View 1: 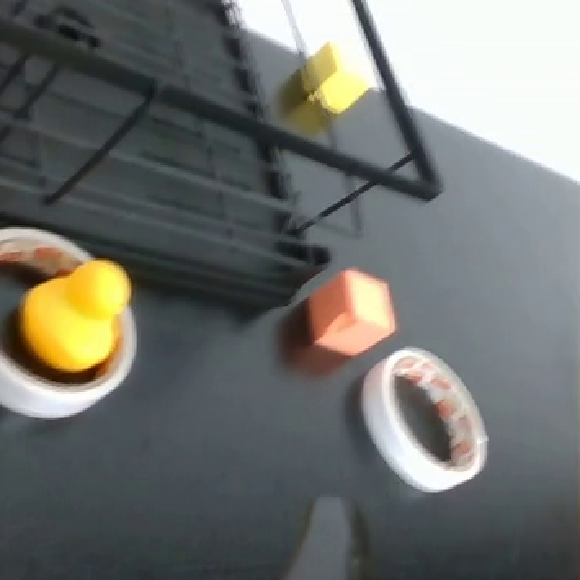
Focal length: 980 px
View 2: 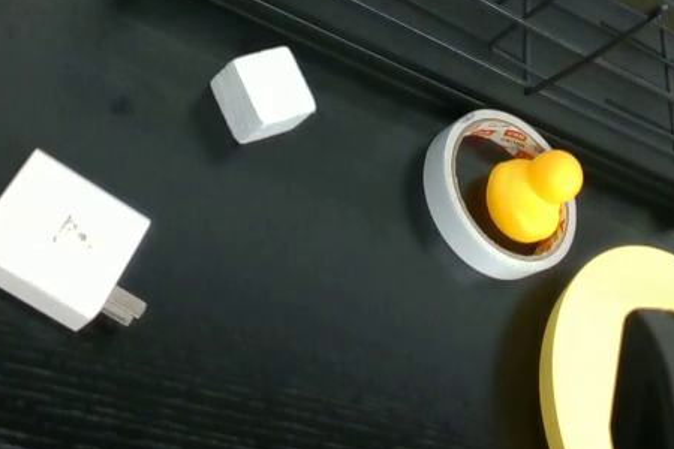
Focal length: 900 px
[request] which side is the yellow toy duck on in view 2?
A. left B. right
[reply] B
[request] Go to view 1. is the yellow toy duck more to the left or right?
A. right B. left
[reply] B
